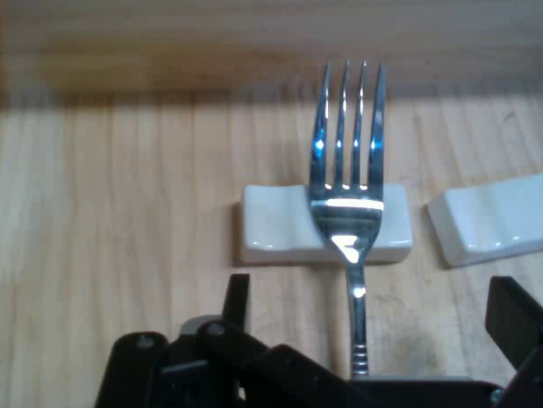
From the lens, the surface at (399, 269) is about 25 cm away.
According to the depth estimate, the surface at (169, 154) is 26 cm from the camera.
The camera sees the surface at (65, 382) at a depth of 22 cm.
